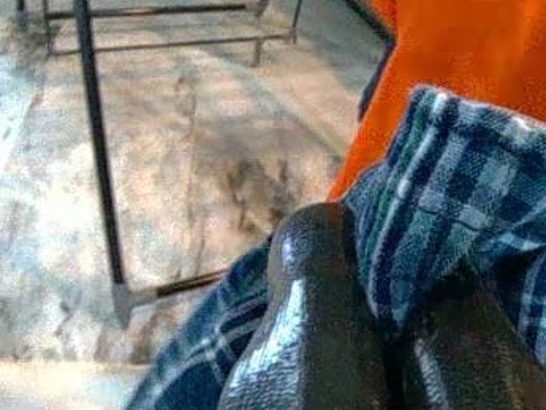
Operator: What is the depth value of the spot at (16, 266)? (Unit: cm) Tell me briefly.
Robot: 94.1 cm from the camera.
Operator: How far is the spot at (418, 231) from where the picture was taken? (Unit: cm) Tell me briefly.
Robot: Around 7.0 cm.
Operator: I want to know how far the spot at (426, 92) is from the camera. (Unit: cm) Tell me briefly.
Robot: About 7.0 cm from the camera.
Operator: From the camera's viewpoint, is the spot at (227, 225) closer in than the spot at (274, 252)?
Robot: No.
